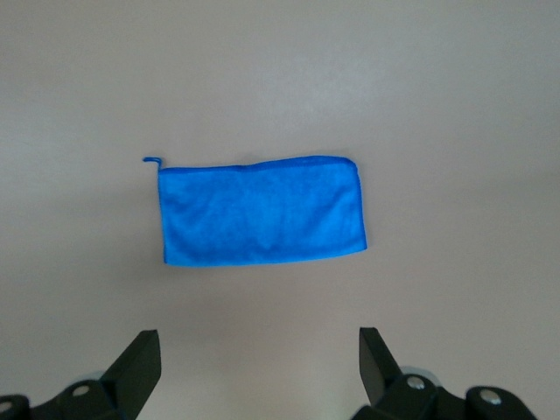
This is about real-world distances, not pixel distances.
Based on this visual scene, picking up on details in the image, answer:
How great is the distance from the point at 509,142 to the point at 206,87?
1.421ft

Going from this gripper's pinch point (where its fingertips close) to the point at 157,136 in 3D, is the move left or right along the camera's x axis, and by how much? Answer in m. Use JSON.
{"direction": "left", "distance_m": 0.163}

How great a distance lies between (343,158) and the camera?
48.1cm

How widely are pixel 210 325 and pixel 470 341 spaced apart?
1.386ft

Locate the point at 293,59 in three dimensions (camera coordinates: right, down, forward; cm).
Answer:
(1.5, -20.3, 45.2)

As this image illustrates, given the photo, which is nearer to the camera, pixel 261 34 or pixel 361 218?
pixel 261 34

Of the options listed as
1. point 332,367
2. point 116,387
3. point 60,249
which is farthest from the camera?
point 332,367

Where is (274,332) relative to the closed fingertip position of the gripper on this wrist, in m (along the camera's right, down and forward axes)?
(-0.002, 0.133, 0.377)

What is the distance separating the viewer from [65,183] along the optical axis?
48.4 cm

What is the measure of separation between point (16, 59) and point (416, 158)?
561 millimetres

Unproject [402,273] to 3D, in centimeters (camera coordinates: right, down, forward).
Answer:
(18.5, 9.6, 52.1)

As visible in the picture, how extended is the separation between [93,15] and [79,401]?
0.50 m

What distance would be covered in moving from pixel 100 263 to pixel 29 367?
222 mm

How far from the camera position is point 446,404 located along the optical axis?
0.10m

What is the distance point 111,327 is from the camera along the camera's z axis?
0.54 meters

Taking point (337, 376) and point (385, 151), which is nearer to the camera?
point (385, 151)

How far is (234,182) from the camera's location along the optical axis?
0.49 meters

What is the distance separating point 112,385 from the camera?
0.11 meters

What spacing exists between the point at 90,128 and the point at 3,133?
0.12m

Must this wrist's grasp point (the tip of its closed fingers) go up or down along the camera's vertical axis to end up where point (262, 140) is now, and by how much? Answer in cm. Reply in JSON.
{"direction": "up", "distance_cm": 15.9}

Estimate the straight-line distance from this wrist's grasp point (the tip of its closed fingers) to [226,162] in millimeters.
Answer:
350

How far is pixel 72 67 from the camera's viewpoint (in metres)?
0.45

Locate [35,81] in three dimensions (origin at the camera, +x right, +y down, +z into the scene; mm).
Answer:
(-334, -175, 453)

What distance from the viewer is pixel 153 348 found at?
0.14 m

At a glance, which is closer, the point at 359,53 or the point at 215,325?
the point at 359,53

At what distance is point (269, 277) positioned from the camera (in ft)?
1.71

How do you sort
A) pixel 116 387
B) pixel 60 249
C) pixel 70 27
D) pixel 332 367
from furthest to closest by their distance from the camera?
pixel 332 367, pixel 60 249, pixel 70 27, pixel 116 387
